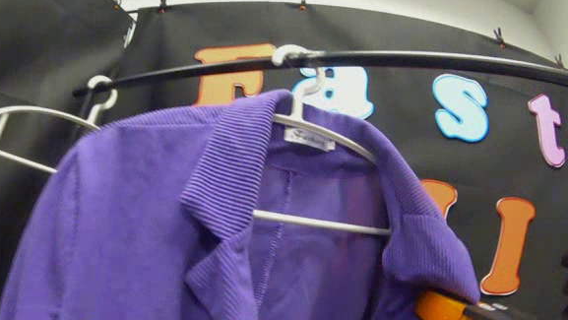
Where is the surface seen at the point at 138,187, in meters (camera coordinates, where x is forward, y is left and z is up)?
(0.237, 0.119, -0.025)

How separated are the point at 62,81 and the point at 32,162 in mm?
335

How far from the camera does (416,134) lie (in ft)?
3.112

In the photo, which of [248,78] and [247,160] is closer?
[247,160]

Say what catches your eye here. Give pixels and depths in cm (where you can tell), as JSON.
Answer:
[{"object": "empty white hanger", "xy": [0, 127]}, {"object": "black rail", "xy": [446, 63]}, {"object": "purple jacket", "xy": [150, 257], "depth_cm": 21.8}]

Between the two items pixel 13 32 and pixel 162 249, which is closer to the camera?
pixel 162 249

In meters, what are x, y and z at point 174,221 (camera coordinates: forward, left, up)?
(0.236, 0.086, -0.056)

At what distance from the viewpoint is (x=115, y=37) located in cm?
103.6

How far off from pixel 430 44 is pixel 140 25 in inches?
46.87

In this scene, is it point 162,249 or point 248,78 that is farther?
point 248,78

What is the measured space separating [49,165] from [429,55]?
0.924 meters

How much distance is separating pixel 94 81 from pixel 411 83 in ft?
3.158

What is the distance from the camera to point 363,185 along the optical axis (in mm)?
340

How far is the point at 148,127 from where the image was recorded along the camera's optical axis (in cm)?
25.8

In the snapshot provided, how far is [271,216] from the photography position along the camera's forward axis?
287 millimetres

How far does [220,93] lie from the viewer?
936 mm

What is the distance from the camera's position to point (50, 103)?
2.358ft

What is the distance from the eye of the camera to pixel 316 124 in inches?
13.27
